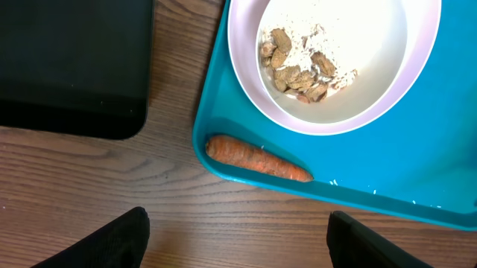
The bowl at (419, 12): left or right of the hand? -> Right.
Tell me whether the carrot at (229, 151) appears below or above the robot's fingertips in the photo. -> Above.
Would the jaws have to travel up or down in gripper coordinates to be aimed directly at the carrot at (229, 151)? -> Down.
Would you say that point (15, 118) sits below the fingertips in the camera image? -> No.
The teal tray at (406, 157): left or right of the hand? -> Right.
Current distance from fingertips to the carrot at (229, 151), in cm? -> 13.5 cm.
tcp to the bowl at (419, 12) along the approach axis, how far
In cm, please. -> 16.9 cm.
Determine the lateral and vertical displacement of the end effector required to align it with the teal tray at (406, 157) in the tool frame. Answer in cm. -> 19.7 cm right; 7.6 cm down.
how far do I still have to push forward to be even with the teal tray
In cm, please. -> 17.2 cm.
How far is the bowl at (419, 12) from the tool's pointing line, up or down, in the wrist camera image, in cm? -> 7.6 cm up.
